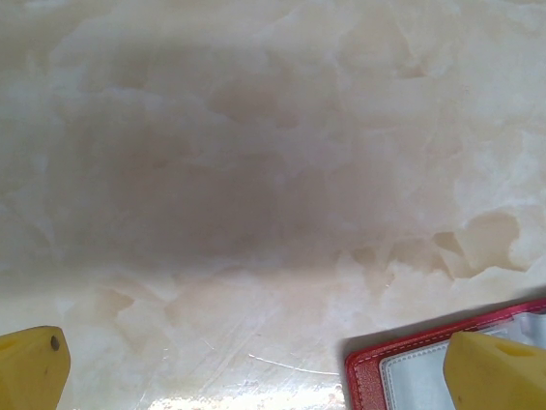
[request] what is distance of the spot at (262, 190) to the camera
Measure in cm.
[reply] 14.5
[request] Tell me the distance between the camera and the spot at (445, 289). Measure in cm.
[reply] 16.1
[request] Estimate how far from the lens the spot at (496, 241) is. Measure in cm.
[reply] 16.5
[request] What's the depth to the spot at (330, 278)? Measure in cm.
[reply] 15.1
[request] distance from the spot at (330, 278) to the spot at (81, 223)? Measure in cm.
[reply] 9.6
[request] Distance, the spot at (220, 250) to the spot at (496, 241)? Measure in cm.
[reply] 11.7
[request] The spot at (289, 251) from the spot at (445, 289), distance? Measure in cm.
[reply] 6.9
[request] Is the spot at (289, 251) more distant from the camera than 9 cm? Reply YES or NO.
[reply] YES.
